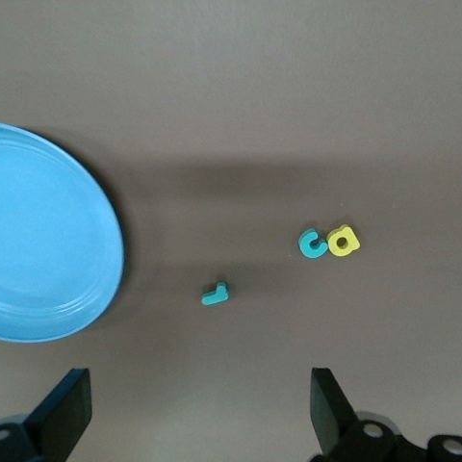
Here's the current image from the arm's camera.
How far is the fingertip position from the blue plate seen at 11,232 (centimetres)? Round it. Digits only.
=> 25
